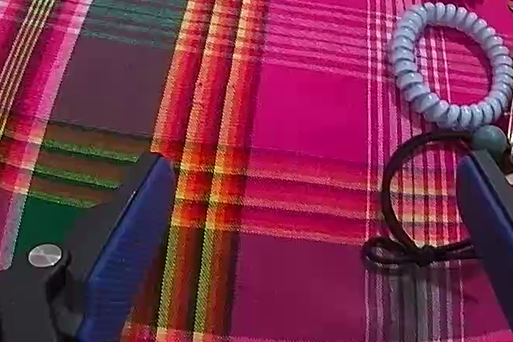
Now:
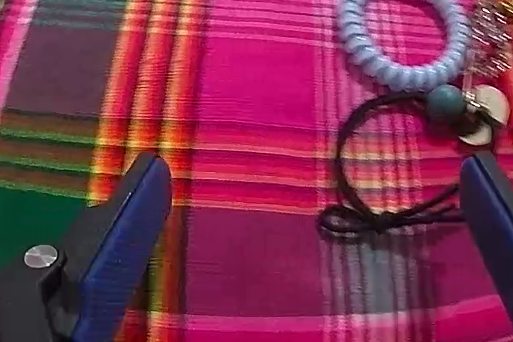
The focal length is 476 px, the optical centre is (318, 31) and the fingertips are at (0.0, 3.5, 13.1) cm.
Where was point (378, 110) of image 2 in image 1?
[425, 147]
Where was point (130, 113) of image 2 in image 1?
[182, 135]
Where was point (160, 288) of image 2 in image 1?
[203, 310]
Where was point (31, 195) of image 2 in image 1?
[75, 210]
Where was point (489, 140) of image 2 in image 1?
out of view
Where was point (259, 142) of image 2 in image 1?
[309, 172]
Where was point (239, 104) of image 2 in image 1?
[290, 133]
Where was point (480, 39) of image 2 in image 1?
out of view
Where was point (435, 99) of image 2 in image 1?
[479, 139]
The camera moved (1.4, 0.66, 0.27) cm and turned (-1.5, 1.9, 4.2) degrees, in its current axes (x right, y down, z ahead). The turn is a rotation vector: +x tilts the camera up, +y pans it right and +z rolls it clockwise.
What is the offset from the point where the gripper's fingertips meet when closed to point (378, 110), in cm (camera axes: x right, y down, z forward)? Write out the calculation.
Match in image 1: (425, 147)
Lens distortion: small
Without the rotation = (425, 147) rotated by (1.5, -1.9, -4.2) degrees = (416, 126)
Parallax in x = 416 - 378 = 38 px
Pixels from centre = 416 - 318 = 98 px
Depth = (focal length × move right - pixels from centre × move ahead) / parallax = (476 × 1.4 - 98 × 0.27) / 38 = (666.4 - 26.46) / 38 = 639.94 / 38 = 16.8 cm
Right of the camera = (x - centre x) × depth / focal length = (378 - 318) × 16.8 / 476 = 2.1 cm
Down from the camera = (y - centre y) × depth / focal length = (110 - 31) × 16.8 / 476 = 2.8 cm
Offset = (right, down, depth) - fingertips = (2.1, 2.8, 16.8) - (0.0, 3.5, 13.1) = (2.1, -0.7, 3.7) cm
Between the fingers? no
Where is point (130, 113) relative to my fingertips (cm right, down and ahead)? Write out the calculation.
Match in image 1: (182, 135)
Lens distortion: too large to triangulate
Depth ≈ 14.3 cm
Right of the camera ≈ -6.1 cm
Down from the camera ≈ 2.6 cm
Offset = (right, down, depth) - fingertips = (-6.1, 2.6, 14.3) - (0.0, 3.5, 13.1) = (-6.1, -0.9, 1.2) cm
Between the fingers? no
